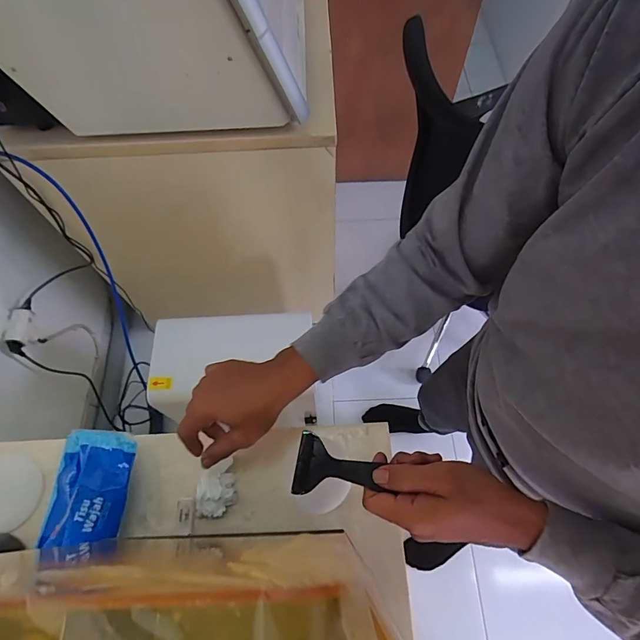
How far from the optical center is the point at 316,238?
1205mm

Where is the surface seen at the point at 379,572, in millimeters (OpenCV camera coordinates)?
(69, 293, 476)

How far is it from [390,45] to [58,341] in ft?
4.375

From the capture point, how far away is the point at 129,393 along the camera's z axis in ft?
4.223

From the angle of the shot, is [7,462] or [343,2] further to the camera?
[343,2]

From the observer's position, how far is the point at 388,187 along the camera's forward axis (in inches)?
66.79

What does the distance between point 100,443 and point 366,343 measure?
0.334 metres

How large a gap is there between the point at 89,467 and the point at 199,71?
0.591 m

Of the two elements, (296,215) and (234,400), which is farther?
(296,215)

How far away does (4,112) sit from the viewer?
0.743 meters

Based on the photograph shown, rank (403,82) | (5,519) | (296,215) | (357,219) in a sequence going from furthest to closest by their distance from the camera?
(357,219) → (403,82) → (296,215) → (5,519)

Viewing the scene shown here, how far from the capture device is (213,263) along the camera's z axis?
1197 mm

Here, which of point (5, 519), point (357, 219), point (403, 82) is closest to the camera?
point (5, 519)

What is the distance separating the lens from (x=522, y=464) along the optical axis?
0.413 m

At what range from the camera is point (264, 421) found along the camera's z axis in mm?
445

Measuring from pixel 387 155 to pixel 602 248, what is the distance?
4.506ft

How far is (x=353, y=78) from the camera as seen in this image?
1.311 metres

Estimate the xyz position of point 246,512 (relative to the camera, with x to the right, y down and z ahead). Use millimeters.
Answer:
(-91, 238, 507)

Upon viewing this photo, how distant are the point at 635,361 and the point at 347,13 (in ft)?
4.266

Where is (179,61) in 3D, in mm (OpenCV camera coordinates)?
(-214, -392, 622)

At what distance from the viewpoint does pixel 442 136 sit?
1.076 m

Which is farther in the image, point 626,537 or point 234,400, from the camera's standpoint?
point 234,400

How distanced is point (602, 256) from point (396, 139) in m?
1.345
